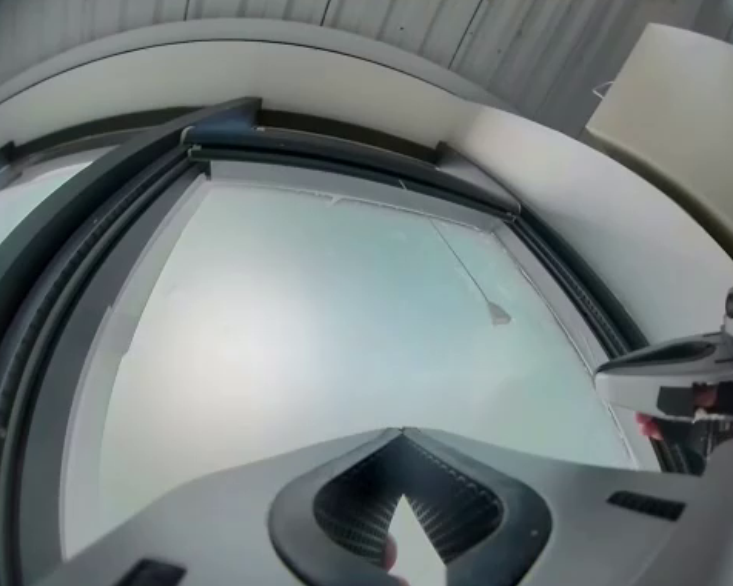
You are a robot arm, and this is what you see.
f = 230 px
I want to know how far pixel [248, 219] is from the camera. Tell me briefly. Roughly 373 mm from the viewpoint.
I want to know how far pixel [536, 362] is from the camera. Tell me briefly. Roughly 298 mm from the viewpoint.
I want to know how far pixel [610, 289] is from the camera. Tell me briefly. Roughly 359 mm from the viewpoint.
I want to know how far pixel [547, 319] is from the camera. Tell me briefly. Roughly 402 mm from the viewpoint.
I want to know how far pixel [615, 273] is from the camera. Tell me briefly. Roughly 351 mm from the viewpoint.
